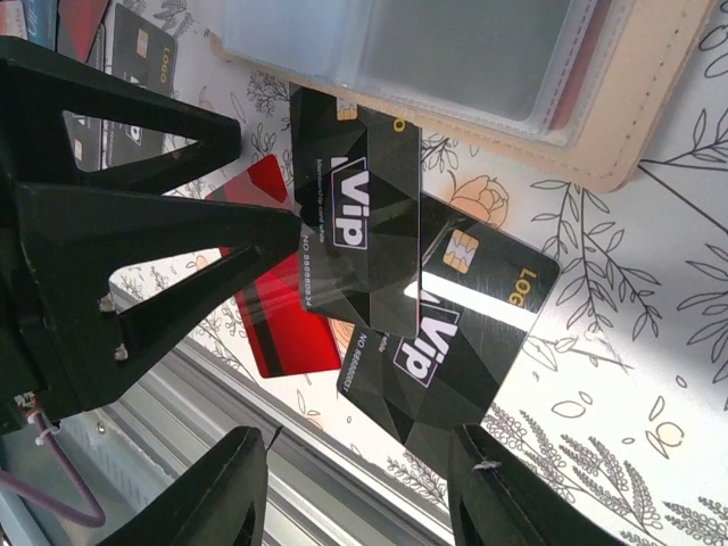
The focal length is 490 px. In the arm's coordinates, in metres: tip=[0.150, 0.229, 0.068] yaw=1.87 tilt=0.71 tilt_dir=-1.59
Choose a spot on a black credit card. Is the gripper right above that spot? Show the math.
Black credit card: at (420, 381)
Where the gripper would land: (500, 354)
Offset right in the picture ≈ -0.027 m
Offset up in the picture ≈ -0.016 m
Picture right, in the arm's axes = (cos(yaw), sin(yaw)) = (cos(1.87), sin(1.87)) = (-0.295, 0.956)
Picture up, in the arm's axes = (-sin(yaw), cos(yaw)) = (-0.956, -0.295)
Move = offset right × picture right + offset up × picture up = -0.027 × (-0.295, 0.956) + (-0.016) × (-0.956, -0.295) = (0.023, -0.021) m
Target = tip + move = (0.150, 0.229) + (0.023, -0.021) = (0.173, 0.208) m
Length of the move = √(0.023² + (-0.021)²) = 0.031 m
Lined up (within 0.02 m)? 0.031 ≥ 0.02, so no
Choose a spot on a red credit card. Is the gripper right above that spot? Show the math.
Red credit card: at (289, 332)
Where the gripper would land: (500, 354)
Offset right in the picture ≈ -0.090 m
Offset up in the picture ≈ -0.012 m, ignoring height (the point only appears above the landing spot because of the viewpoint)
Picture right, in the arm's axes = (cos(yaw), sin(yaw)) = (cos(1.87), sin(1.87)) = (-0.295, 0.956)
Picture up, in the arm's axes = (-sin(yaw), cos(yaw)) = (-0.956, -0.295)
Move = offset right × picture right + offset up × picture up = -0.090 × (-0.295, 0.956) + (-0.012) × (-0.956, -0.295) = (0.038, -0.082) m
Target = tip + move = (0.150, 0.229) + (0.038, -0.082) = (0.188, 0.147) m
Length of the move = √(0.038² + (-0.082)²) = 0.090 m
Lined up (within 0.02 m)? 0.090 ≥ 0.02, so no
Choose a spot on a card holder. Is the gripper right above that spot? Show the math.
Card holder: at (604, 50)
Where the gripper would land: (500, 354)
Offset right in the picture ≈ 0.022 m
Offset up in the picture ≈ 0.078 m
Picture right, in the arm's axes = (cos(yaw), sin(yaw)) = (cos(1.87), sin(1.87)) = (-0.295, 0.956)
Picture up, in the arm's axes = (-sin(yaw), cos(yaw)) = (-0.956, -0.295)
Move = offset right × picture right + offset up × picture up = 0.022 × (-0.295, 0.956) + 0.078 × (-0.956, -0.295) = (-0.081, -0.002) m
Target = tip + move = (0.150, 0.229) + (-0.081, -0.002) = (0.069, 0.227) m
Length of the move = √((-0.081)² + (-0.002)²) = 0.081 m
Lined up (within 0.02 m)? 0.081 ≥ 0.02, so no
